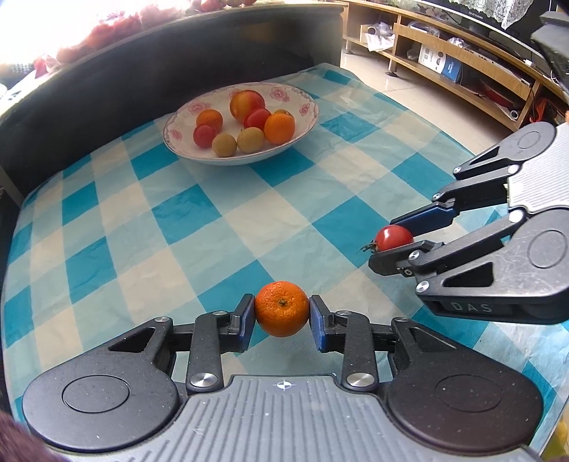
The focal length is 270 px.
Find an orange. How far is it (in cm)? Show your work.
Position in the image: (281, 304)
Edges: (282, 281), (282, 336)
Apparent size = 336 - 281 = 55 px
Real size ≈ 3.0 cm
Depth = focal length * real size / apparent size = 270 * 3.0 / 55 = 14.7 cm
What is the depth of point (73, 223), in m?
0.222
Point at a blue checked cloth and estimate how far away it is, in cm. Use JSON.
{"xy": [137, 233], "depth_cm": 21.5}
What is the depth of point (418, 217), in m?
0.159
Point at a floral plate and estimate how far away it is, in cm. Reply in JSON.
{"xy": [279, 95], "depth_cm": 30.6}
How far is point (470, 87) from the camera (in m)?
0.785
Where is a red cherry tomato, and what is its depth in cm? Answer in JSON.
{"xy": [392, 236], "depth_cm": 16.4}
